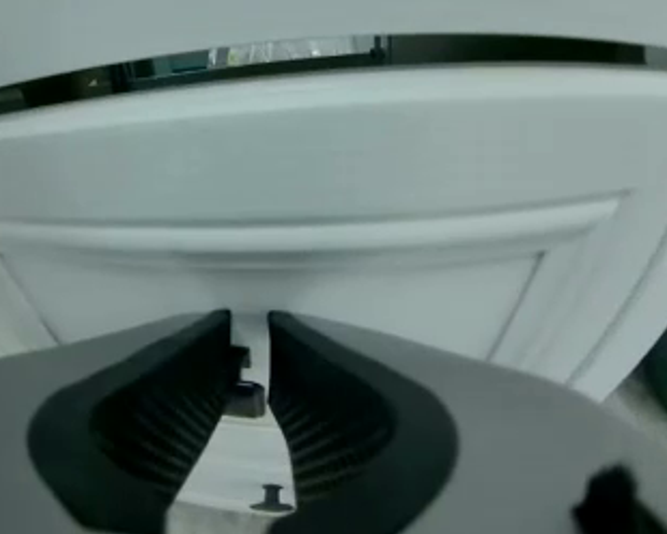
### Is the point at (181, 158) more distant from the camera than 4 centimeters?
yes

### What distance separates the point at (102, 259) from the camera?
~9.0 centimeters

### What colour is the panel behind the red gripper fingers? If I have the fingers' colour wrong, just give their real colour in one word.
Black

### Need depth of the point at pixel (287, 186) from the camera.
~7.8 centimeters

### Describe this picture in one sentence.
A dark two-fingered gripper is held close to a white panelled drawer or cabinet front, with a narrow gap above it showing some blurry items.

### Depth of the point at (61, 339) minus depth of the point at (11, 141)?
~6.0 centimeters

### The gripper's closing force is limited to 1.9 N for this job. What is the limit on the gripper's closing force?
The closing force is limited to 1.9 N.

